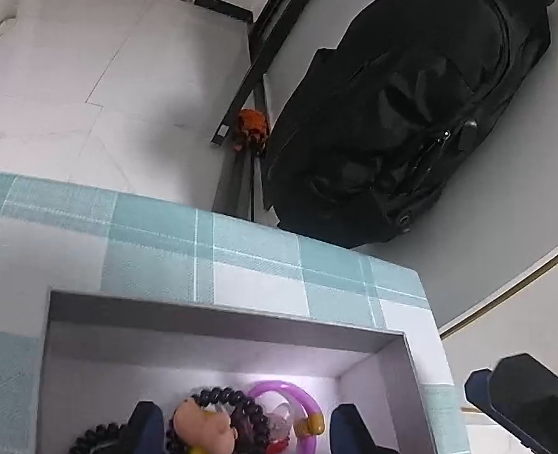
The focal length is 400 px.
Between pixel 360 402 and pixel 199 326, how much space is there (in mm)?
116

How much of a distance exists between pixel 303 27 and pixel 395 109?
98.3 cm

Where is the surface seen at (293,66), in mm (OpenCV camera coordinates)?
(52, -516, 1187)

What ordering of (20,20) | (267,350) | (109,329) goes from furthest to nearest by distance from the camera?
1. (20,20)
2. (267,350)
3. (109,329)

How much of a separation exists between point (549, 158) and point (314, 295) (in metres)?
0.31

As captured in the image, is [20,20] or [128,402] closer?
[128,402]

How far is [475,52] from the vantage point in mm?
329

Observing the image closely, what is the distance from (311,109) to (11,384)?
1.572ft

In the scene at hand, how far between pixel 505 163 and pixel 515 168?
0.056 ft

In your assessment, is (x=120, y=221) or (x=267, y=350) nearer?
(x=267, y=350)

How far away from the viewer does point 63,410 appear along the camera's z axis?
14.7cm

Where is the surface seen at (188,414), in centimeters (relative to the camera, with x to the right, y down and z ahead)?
(-4.1, 8.3, 15.9)

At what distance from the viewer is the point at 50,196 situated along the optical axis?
0.23 metres

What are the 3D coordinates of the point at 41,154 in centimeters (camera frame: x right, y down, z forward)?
(-53.5, -19.5, 78.7)

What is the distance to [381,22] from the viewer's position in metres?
0.44

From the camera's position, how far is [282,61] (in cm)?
130.6

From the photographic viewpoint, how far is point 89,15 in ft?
4.57

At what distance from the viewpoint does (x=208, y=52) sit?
5.195 feet

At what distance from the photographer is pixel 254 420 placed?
17.4cm

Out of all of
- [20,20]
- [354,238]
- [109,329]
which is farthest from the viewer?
[20,20]

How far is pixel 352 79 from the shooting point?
17.67 inches

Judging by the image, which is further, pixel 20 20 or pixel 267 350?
pixel 20 20

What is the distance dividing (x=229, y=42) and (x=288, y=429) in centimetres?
192.2
